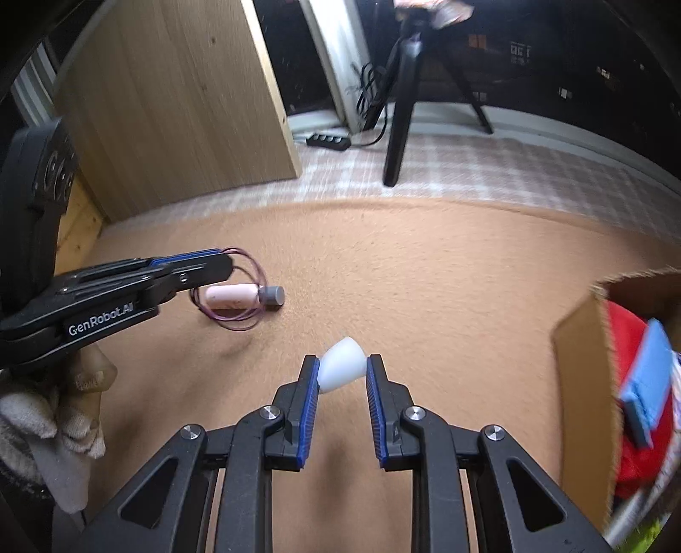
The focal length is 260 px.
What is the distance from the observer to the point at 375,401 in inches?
3.46

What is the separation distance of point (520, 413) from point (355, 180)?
0.860ft

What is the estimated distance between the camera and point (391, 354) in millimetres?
168

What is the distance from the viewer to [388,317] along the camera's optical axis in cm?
18.0

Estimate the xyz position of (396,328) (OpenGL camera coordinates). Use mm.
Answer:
(38, -23, -175)

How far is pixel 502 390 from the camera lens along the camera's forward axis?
136 millimetres

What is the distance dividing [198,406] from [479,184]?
33.3 centimetres

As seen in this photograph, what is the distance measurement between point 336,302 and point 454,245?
105 millimetres

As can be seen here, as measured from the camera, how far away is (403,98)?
0.192m

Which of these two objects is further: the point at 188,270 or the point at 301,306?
the point at 301,306

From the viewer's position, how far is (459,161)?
24.9cm

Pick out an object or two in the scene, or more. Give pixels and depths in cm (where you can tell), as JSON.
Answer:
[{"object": "wooden panel", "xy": [179, 106], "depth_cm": 22.5}, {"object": "grey cap", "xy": [272, 296], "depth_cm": 19.0}, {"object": "power strip", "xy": [330, 141], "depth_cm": 30.9}, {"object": "white cap", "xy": [343, 369], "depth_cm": 12.4}, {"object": "black tripod leg", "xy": [400, 115], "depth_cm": 20.3}, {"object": "open cardboard box", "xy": [583, 370]}]

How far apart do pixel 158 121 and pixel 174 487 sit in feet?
1.366

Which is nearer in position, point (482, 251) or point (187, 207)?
point (482, 251)

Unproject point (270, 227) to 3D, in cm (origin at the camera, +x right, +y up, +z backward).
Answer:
(-7.2, 6.9, -25.6)

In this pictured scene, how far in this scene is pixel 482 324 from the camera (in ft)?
0.525

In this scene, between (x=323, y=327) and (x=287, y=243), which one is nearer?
(x=323, y=327)

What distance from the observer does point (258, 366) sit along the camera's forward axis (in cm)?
18.6
